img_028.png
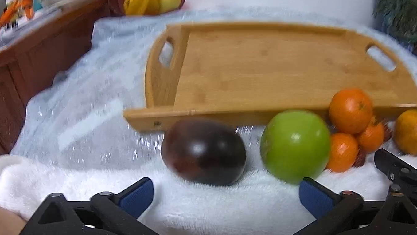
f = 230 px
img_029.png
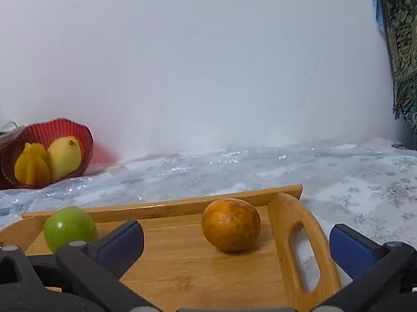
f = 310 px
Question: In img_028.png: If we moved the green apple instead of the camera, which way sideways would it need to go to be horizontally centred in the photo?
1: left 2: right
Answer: 1: left

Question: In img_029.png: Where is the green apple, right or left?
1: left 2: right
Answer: 1: left

